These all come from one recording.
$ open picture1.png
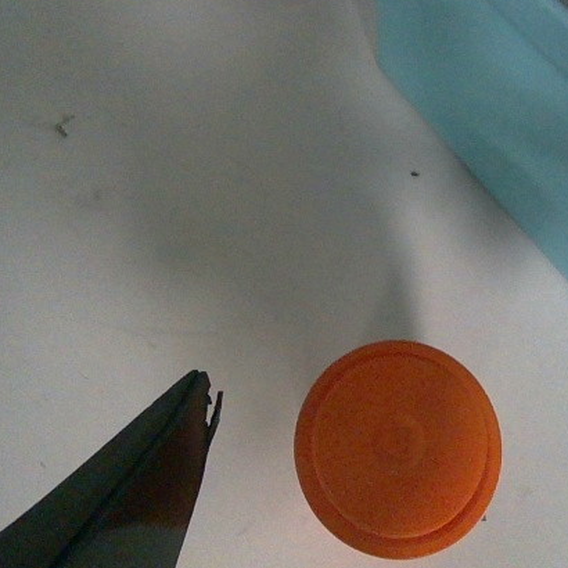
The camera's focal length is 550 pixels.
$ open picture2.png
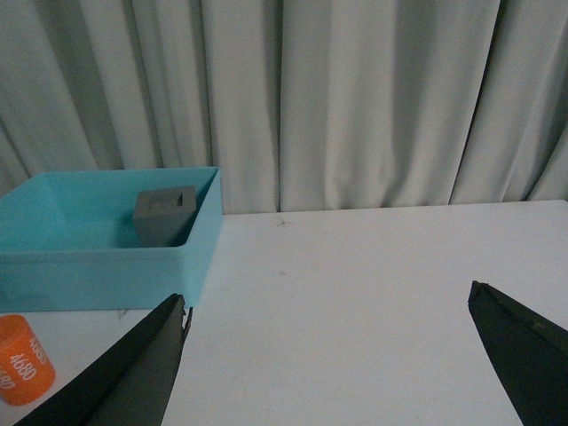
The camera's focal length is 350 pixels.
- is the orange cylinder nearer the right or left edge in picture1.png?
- right
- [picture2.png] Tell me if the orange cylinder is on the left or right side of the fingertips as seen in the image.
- left
